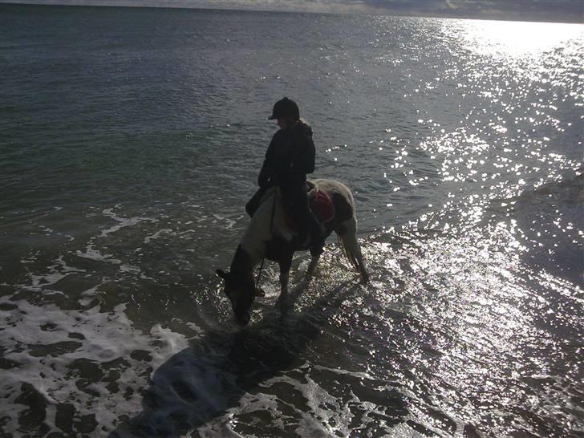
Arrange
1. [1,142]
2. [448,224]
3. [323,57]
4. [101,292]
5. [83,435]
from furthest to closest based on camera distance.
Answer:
[323,57]
[1,142]
[448,224]
[101,292]
[83,435]

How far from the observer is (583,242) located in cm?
1008

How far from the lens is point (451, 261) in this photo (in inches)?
362

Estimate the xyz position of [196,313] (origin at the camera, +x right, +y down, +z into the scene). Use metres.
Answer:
(-1.36, 1.34, 7.39)

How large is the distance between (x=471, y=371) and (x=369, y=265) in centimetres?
311

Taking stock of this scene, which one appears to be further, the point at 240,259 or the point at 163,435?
the point at 240,259

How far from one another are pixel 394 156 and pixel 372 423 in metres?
11.2

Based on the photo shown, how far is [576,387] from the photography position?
19.6 ft

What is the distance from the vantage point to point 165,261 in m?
8.87

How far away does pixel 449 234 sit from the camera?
10414 millimetres

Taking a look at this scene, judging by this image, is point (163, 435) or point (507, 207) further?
point (507, 207)

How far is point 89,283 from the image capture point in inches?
315

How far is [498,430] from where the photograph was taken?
525 cm

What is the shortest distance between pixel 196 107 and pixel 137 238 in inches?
484

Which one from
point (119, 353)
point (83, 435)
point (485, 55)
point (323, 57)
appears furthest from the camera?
point (485, 55)

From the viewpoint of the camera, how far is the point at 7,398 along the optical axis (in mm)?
5457

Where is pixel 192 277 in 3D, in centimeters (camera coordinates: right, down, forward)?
(-161, 94, 838)

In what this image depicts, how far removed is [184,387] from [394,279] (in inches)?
159

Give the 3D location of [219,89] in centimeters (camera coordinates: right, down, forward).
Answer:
(-344, -613, 2464)

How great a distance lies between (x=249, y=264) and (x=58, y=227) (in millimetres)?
5082

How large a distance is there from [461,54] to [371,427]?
161ft

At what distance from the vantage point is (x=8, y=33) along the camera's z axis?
42.5 meters
